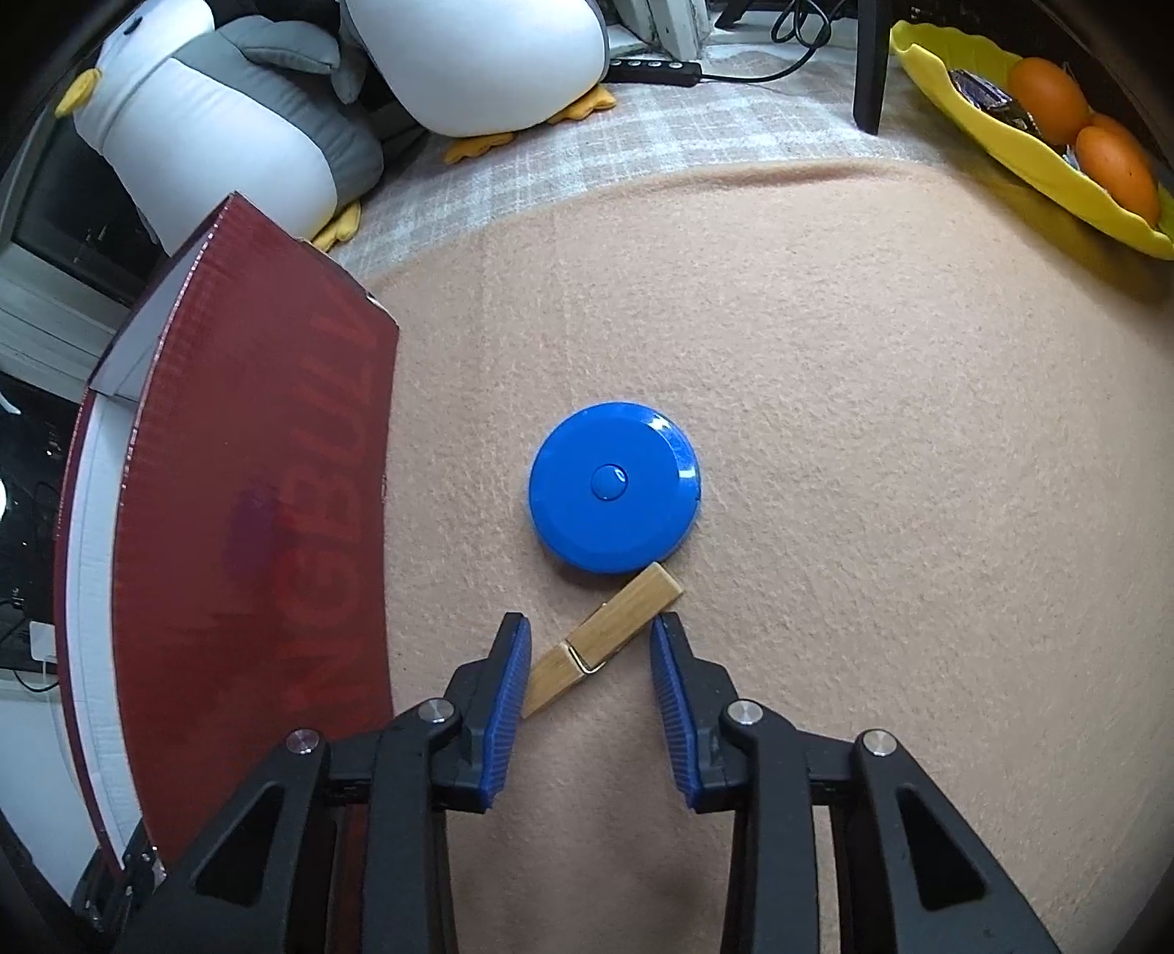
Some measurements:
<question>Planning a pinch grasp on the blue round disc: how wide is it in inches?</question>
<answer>1.9 in</answer>
